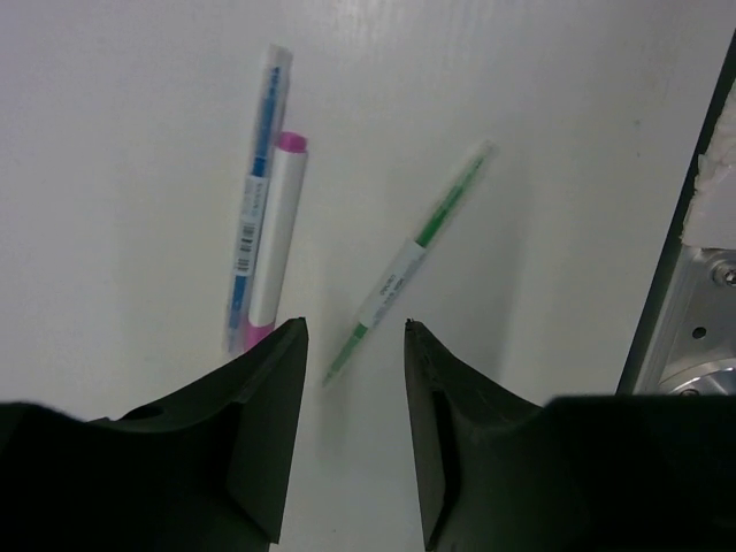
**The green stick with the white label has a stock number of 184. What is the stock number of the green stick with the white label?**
184

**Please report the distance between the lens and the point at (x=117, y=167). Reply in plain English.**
Approximately 20.6 cm.

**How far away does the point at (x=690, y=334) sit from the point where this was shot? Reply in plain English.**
The depth is 20.8 cm.

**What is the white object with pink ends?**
A marker pen

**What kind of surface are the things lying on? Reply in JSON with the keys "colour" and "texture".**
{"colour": "pale grey or white", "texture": "smooth"}

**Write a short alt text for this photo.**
Gripper above slim pens on a pale surface

